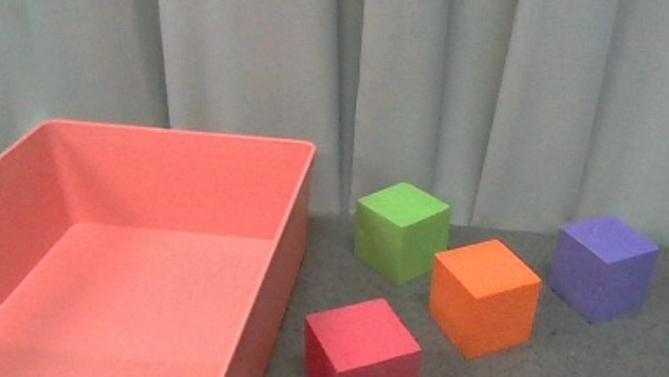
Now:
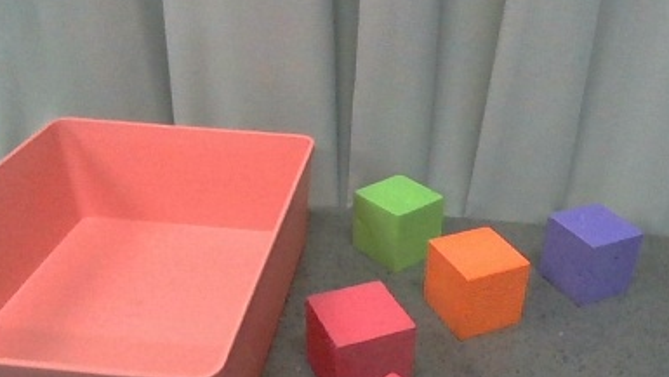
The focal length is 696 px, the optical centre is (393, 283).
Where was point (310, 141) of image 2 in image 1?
[311, 147]
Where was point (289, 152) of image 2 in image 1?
[289, 158]
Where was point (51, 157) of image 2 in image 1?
[40, 161]
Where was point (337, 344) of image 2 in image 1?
[338, 369]
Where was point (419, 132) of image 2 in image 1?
[425, 138]
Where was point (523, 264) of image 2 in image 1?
[534, 281]
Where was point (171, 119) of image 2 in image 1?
[166, 119]
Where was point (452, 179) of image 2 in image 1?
[459, 186]
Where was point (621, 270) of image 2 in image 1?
[635, 286]
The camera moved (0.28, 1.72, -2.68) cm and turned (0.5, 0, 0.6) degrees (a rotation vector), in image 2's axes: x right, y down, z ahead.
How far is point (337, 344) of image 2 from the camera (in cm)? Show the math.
In image 1: (338, 369)
Lens distortion: small
With the camera's turn undone = (338, 369) rotated by (-0.5, 0, -0.6) degrees = (339, 376)
Disparity in y = 376 - 344 = 32 px
Pixels from centre = 376 - 283 = 93 px
Depth = (focal length · move down - pixels from centre · move ahead) / disparity = (696 · 1.72 - 93 · (-2.68)) / 32 = (1197.12 - (-249.24)) / 32 = 1446.36 / 32 = 45.2 cm
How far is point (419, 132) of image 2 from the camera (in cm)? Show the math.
In image 1: (425, 138)
Lens distortion: small
With the camera's turn undone = (425, 138) rotated by (-0.5, 0, -0.6) degrees = (423, 144)
Disparity in y = 144 - 132 = 12 px
Pixels from centre = 144 - 283 = -139 px
Depth = (focal length · move down - pixels from centre · move ahead) / disparity = (696 · 1.72 - (-139) · (-2.68)) / 12 = (1197.12 - 372.52) / 12 = 824.6 / 12 = 68.7 cm
